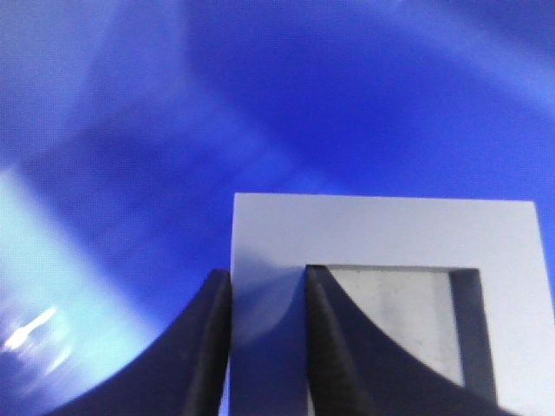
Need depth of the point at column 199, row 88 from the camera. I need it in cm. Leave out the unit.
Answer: 41.8
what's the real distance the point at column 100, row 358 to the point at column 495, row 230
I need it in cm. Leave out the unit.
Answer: 24.9
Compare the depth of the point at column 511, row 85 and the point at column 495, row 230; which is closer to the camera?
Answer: point at column 495, row 230
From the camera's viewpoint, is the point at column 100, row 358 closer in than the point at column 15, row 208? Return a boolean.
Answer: true
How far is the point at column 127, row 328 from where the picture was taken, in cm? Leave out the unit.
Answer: 28.7
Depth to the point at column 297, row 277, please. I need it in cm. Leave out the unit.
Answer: 11.7
